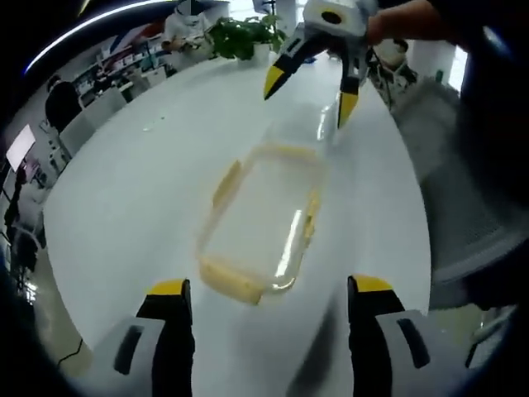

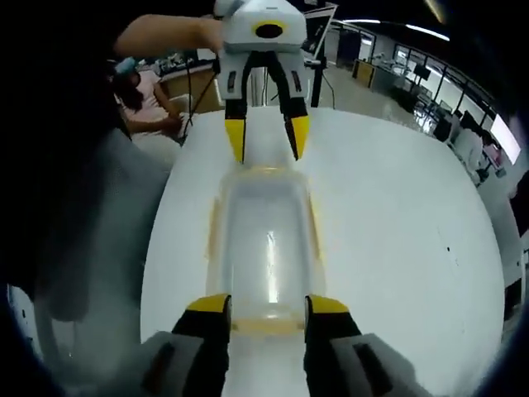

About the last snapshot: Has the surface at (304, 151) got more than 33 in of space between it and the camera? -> No.
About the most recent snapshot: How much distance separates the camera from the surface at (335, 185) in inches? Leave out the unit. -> 11.7
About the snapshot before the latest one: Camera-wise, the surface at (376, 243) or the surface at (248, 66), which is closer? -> surface at (376, 243)
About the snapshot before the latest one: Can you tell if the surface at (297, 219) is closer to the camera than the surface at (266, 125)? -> Yes.
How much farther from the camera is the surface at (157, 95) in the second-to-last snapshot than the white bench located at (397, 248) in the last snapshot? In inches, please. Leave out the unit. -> 13.0
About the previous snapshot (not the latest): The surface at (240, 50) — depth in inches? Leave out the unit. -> 22.4
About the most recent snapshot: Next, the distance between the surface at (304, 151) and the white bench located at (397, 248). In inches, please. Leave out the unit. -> 10.4
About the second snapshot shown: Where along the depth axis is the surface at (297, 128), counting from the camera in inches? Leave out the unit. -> 6.6
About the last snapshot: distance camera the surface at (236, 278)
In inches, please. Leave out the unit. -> 8.5
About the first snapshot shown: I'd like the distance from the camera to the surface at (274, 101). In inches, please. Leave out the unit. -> 14.3
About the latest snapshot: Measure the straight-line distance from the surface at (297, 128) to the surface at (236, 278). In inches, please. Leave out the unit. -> 7.7
